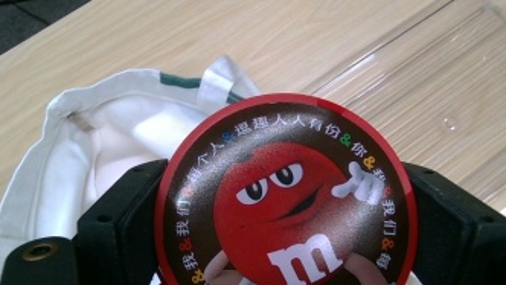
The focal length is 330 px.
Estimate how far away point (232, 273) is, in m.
0.084
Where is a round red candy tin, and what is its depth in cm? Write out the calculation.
Pixel: (285, 224)
Edges: (156, 226), (416, 226)
Apparent span = 416 − 156 = 260 px
Physical span ≈ 6.7 cm
Depth = focal length × physical span / apparent span = 330 × 6.7 / 260 = 8.5 cm
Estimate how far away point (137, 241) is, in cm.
7.7
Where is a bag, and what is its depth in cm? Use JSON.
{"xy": [119, 122], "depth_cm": 29.6}
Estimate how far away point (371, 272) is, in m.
0.084
